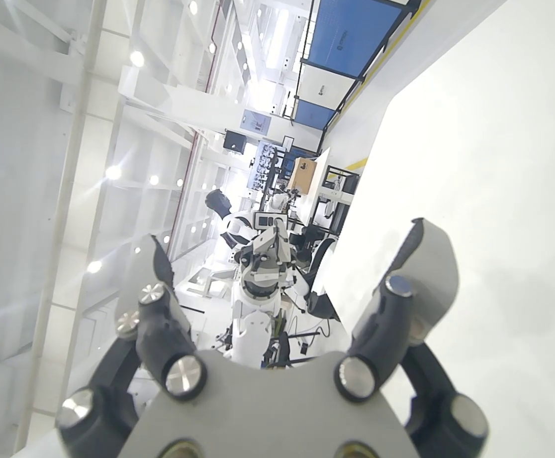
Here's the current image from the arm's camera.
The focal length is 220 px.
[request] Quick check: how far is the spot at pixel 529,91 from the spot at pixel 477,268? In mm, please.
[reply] 193 mm
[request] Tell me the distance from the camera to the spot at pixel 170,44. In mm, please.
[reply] 3623 mm
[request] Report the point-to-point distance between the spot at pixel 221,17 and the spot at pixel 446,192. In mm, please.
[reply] 5921 mm
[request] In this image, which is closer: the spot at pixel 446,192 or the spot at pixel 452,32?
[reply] The spot at pixel 446,192
